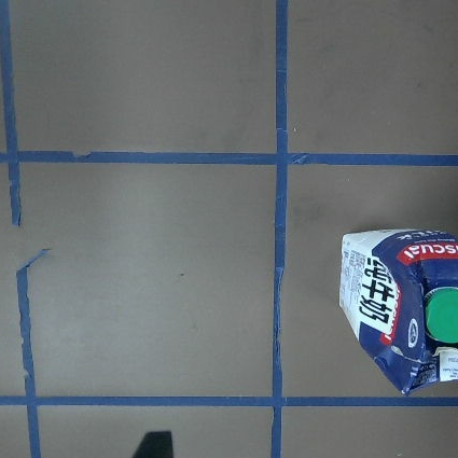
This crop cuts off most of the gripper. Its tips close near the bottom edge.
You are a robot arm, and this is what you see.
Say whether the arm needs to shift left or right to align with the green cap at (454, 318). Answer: Right
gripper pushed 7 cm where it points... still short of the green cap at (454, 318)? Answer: Yep
